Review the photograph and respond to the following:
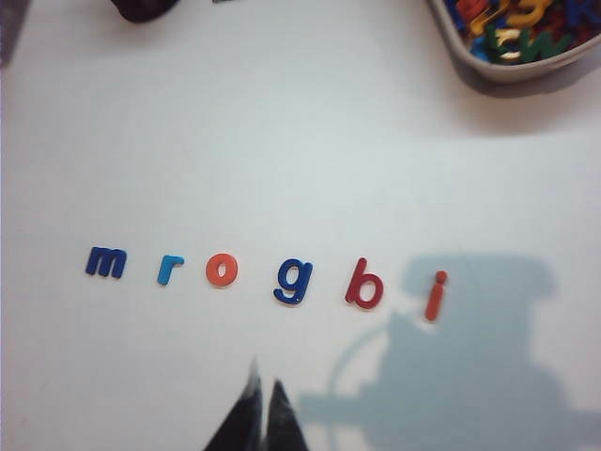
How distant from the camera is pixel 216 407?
29.8 centimetres

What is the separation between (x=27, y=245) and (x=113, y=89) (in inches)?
6.63

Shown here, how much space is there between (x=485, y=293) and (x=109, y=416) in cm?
28.2

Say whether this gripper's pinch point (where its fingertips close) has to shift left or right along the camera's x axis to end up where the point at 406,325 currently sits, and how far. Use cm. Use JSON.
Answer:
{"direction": "right", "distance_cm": 7.4}

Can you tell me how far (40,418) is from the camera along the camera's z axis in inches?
13.17

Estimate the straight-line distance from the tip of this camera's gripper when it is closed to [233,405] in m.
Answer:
0.222

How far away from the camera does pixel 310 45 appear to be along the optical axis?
1.224 feet

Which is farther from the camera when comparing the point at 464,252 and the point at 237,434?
the point at 464,252

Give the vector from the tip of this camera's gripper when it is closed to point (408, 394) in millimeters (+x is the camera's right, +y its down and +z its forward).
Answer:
(73, 69, 171)

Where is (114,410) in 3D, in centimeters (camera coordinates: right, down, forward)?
(-14.3, 13.8, 31.9)

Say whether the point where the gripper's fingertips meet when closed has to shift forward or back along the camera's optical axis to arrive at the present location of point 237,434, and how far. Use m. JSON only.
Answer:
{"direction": "back", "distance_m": 0.018}

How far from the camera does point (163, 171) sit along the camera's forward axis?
1.231 ft

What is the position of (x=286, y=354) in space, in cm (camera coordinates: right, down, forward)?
(-1.3, 9.0, 29.6)

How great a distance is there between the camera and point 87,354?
340mm

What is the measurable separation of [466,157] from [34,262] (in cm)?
37.4

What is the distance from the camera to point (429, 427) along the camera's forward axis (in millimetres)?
258

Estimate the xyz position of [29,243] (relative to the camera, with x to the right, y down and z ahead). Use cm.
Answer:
(-25.3, 1.8, 39.2)

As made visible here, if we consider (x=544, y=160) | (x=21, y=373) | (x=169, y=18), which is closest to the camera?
(x=544, y=160)

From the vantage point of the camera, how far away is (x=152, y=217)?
36.3 cm

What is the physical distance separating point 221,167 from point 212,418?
192mm

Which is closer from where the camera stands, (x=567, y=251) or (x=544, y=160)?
(x=567, y=251)

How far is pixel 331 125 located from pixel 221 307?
16.6 centimetres

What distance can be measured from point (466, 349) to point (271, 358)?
5.04 inches

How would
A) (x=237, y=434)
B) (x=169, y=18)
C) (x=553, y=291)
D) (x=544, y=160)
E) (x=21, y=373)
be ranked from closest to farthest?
(x=237, y=434), (x=553, y=291), (x=544, y=160), (x=21, y=373), (x=169, y=18)

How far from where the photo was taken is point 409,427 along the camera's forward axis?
261 mm

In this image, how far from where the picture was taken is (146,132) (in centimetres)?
39.5
